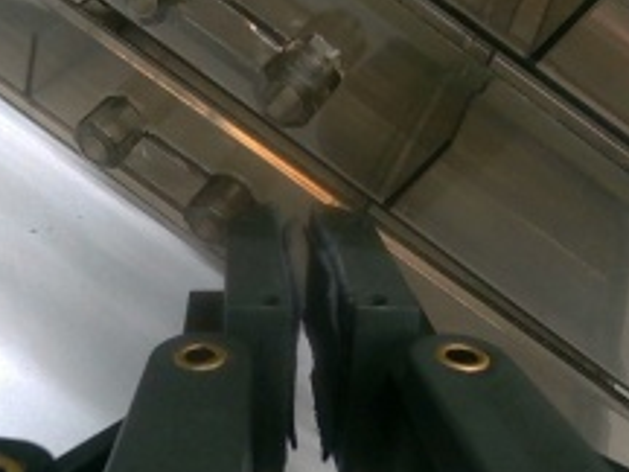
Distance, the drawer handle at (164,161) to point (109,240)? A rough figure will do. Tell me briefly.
The segment joining the drawer handle at (164,161) and point (109,240) has a length of 2 centimeters.
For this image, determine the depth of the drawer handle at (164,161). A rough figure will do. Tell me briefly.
From the viewpoint of this photo, the drawer handle at (164,161) is 12 centimeters away.
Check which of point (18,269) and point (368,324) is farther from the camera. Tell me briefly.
Between point (18,269) and point (368,324), the object deeper in the scene is point (18,269).
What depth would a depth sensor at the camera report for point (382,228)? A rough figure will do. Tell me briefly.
Along the camera's viewing axis, point (382,228) is 11 centimeters out.
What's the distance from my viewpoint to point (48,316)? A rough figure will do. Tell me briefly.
Seen from the camera, point (48,316) lies at a depth of 11 centimeters.
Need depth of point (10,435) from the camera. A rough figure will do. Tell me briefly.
Along the camera's viewing axis, point (10,435) is 10 centimeters out.
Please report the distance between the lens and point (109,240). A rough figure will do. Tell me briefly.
Point (109,240) sits 12 centimeters from the camera.
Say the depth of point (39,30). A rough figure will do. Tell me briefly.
The estimated depth of point (39,30) from the camera is 11 centimeters.
